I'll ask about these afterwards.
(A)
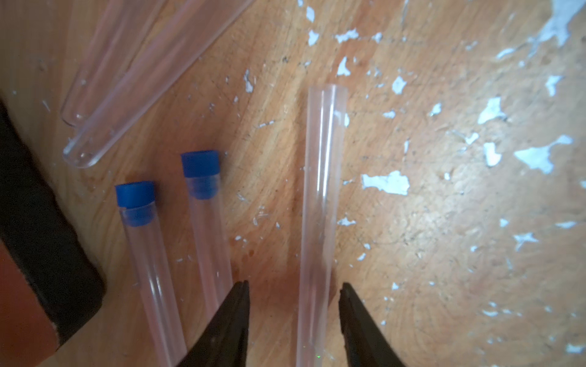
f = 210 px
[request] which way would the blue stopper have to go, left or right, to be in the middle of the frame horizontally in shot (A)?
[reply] right
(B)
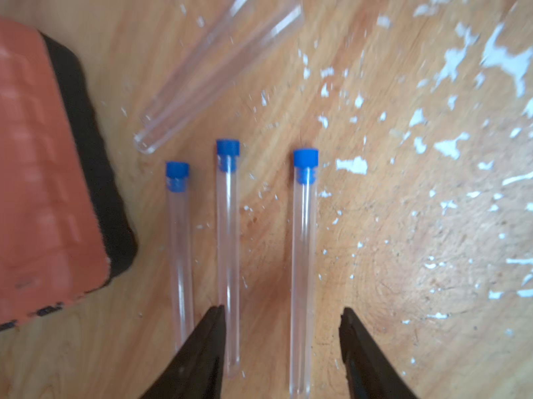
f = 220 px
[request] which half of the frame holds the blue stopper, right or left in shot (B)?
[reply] left
